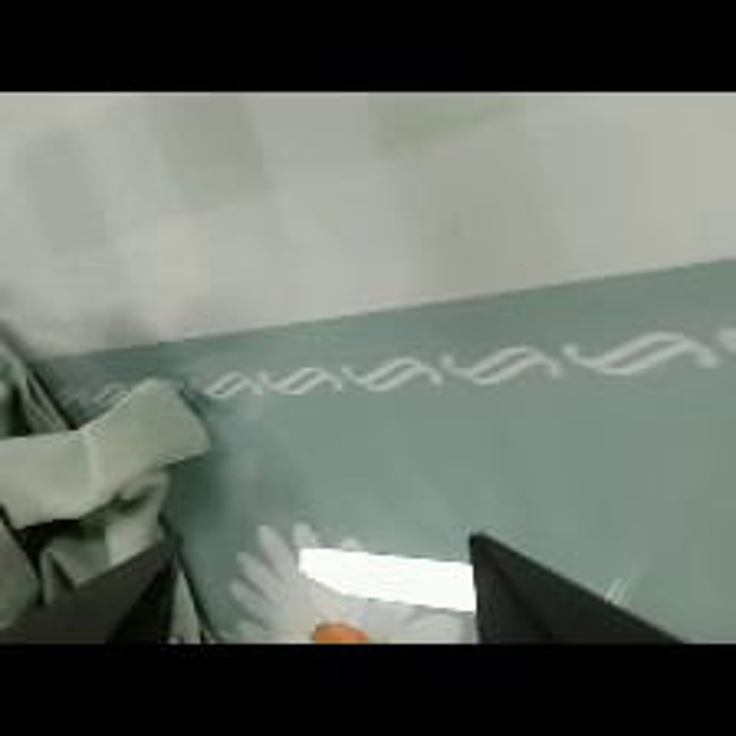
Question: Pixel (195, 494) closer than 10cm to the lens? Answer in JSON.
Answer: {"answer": false}

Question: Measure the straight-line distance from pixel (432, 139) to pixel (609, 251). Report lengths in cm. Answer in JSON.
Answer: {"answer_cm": 5.2}

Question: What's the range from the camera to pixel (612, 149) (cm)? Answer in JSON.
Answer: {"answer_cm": 16.4}

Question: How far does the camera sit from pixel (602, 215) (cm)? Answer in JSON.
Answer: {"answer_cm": 17.1}

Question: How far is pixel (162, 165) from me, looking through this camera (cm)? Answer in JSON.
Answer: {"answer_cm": 24.9}

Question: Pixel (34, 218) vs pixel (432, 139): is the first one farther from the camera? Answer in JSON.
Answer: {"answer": true}

